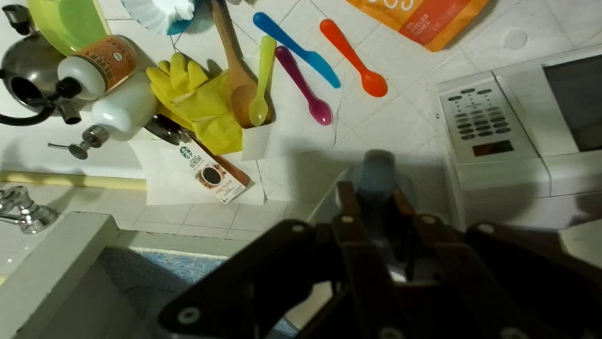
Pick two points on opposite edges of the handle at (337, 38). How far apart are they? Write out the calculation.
Real size ≈ 10.1 cm
Edges: (322, 21), (364, 70)
Size in the image = √((364 - 322)² + (70 - 21)²) = 65 px
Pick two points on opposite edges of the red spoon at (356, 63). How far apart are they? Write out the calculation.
Real size ≈ 15.5 cm
Edges: (320, 23), (384, 95)
Size in the image = √((384 - 320)² + (95 - 23)²) = 96 px
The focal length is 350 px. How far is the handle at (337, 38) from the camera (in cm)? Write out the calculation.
Distance = focal length × real size / size in the image = 350 × 10.1 / 65 = 54.4 cm
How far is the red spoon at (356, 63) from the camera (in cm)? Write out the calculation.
Distance = focal length × real size / size in the image = 350 × 15.5 / 96 = 56.5 cm
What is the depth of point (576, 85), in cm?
42.3
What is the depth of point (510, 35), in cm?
49.4
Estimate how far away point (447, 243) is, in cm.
10.6
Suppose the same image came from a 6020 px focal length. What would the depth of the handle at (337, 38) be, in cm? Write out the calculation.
Distance = focal length × real size / size in the image = 6020 × 10.1 / 65 = 935.4 cm
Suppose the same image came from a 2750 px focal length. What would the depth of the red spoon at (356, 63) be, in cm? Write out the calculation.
Distance = focal length × real size / size in the image = 2750 × 15.5 / 96 = 444.0 cm
